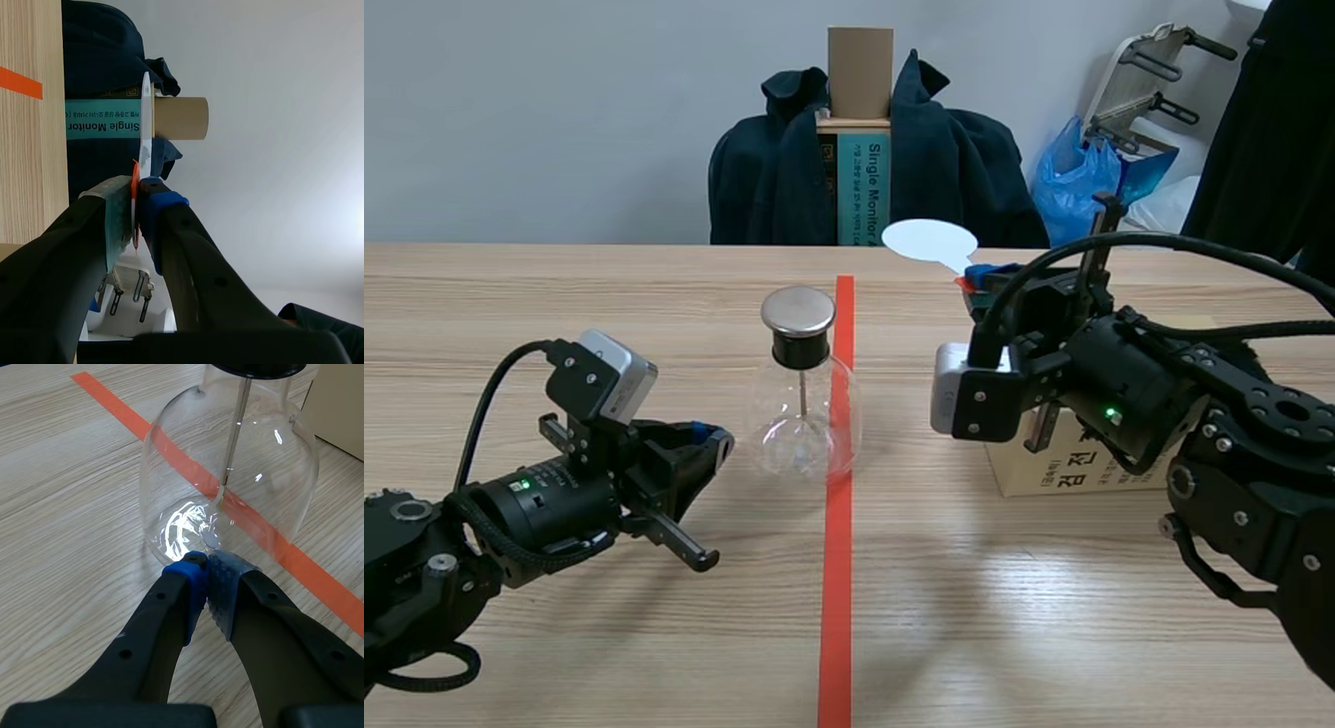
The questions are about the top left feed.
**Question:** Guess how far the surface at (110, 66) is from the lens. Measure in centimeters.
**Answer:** 44.4 centimeters.

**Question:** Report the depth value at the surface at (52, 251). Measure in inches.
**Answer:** 2.8 inches.

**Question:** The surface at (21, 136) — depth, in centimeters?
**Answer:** 30.2 centimeters.

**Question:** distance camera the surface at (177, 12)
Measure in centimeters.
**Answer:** 75.2 centimeters.

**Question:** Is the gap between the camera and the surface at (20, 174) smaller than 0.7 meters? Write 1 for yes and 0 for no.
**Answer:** 1

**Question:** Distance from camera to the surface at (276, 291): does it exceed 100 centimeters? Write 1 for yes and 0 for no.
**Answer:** 1

